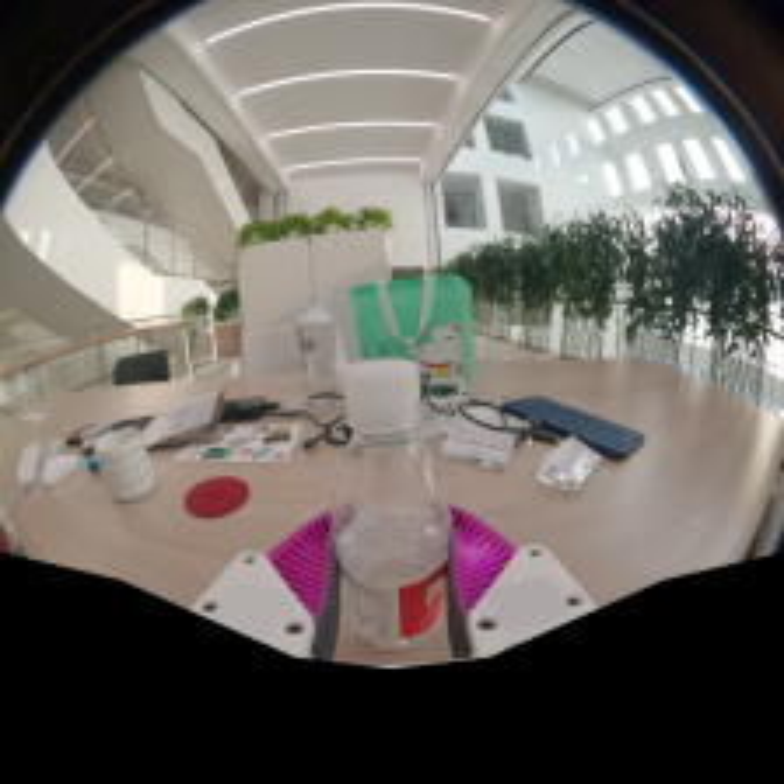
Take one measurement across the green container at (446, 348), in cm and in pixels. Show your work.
Real size: about 24.5 cm
Edge pixels: (358, 332), (470, 332)
Size in pixels = 470 - 358 = 112 px
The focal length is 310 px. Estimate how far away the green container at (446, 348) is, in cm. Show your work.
Depth = focal length * real size / size in pixels = 310 * 24.5 / 112 = 67.8 cm
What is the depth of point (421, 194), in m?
6.727
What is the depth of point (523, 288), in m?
3.531
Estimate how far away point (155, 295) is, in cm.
357.1
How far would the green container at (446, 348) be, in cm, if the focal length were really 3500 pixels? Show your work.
Depth = focal length * real size / size in pixels = 3500 * 24.5 / 112 = 765.6 cm
